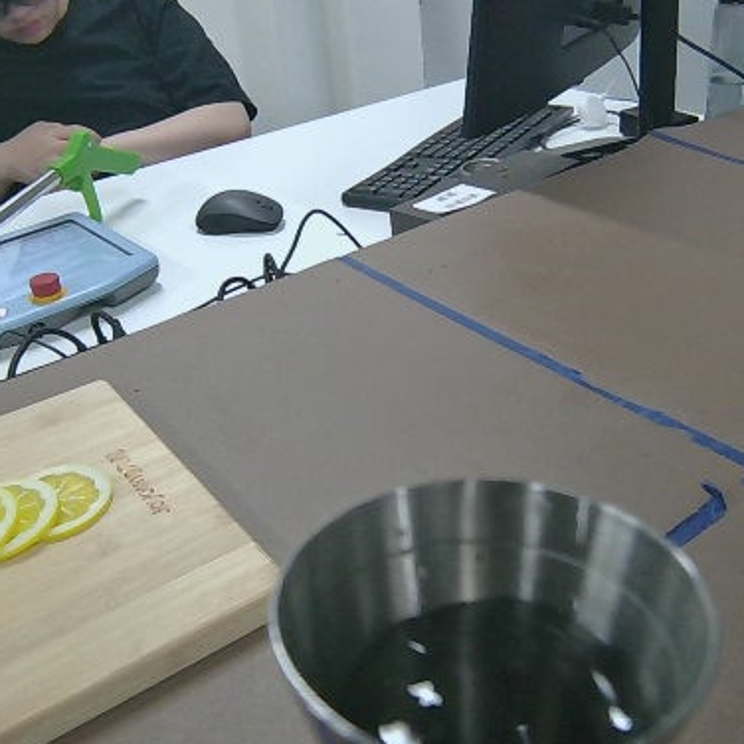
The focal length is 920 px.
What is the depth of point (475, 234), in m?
0.783
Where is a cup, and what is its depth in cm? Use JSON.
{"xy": [493, 646], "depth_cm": 23.6}
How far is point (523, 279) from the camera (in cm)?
70.2
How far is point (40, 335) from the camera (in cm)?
89.4
